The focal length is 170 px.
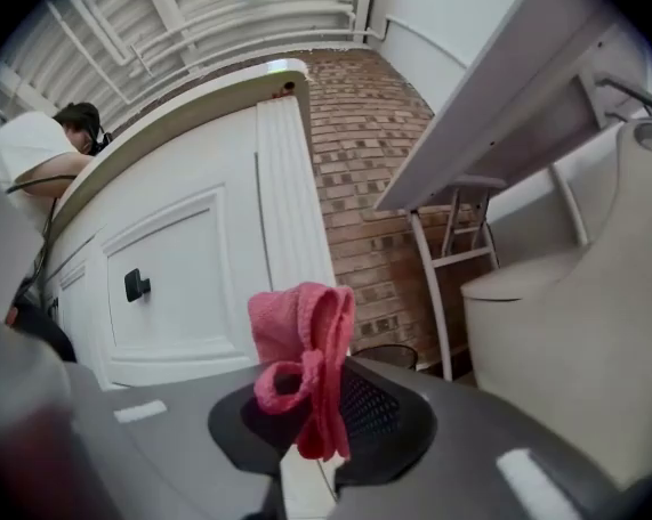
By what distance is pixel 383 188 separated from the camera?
69.3cm

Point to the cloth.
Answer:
[300,360]

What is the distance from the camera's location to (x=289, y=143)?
157 mm

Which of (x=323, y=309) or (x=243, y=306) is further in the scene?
(x=243, y=306)

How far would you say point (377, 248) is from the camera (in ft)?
2.11

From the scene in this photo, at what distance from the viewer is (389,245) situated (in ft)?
2.12

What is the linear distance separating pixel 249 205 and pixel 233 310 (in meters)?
0.09

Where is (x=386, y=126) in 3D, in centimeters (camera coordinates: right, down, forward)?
(32.1, -72.5, 77.4)

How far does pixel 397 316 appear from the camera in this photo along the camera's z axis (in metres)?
0.60

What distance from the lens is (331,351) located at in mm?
90

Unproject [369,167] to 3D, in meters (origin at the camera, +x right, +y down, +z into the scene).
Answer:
(0.192, -0.418, 0.713)

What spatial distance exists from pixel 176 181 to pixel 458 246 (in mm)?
902

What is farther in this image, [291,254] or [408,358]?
[408,358]

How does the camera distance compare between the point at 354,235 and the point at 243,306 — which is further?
the point at 354,235

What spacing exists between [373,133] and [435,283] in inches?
30.32

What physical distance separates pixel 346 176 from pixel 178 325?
745 millimetres

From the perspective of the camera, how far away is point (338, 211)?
667mm

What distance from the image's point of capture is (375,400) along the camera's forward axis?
62mm

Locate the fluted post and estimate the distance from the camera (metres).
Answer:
(294, 228), 0.141 metres

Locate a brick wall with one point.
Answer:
(384,183)
